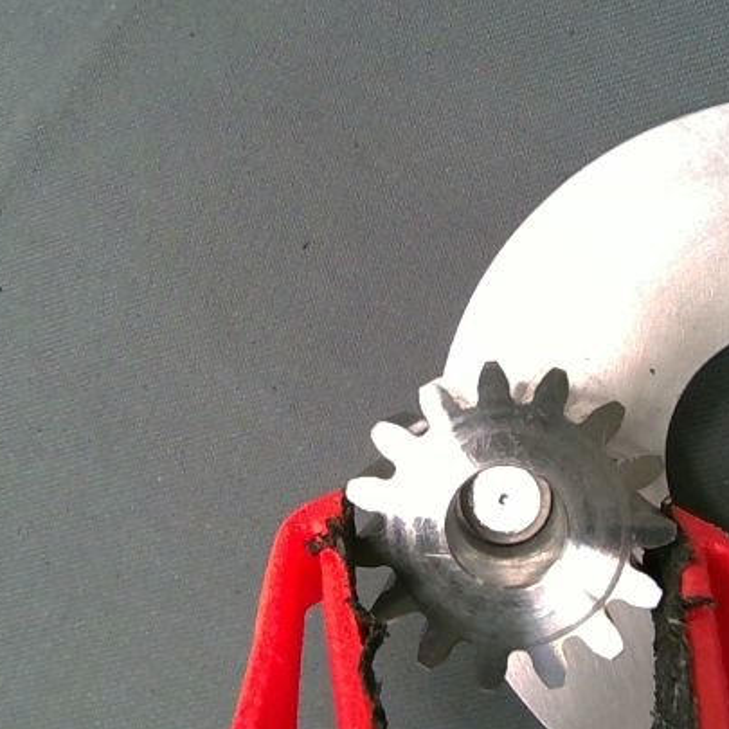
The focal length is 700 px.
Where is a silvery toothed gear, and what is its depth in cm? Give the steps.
Position in the image: (510, 531)
Opposite edges: (480, 374), (549, 687)
Span in pixels = √((549 - 480)² + (687 - 374)²) = 321 px
Real span ≈ 4.1 cm
Distance = focal length · real span / span in pixels = 700 · 4.1 / 321 = 8.9 cm
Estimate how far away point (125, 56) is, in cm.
15.5
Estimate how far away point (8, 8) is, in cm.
16.1
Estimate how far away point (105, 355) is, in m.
0.153
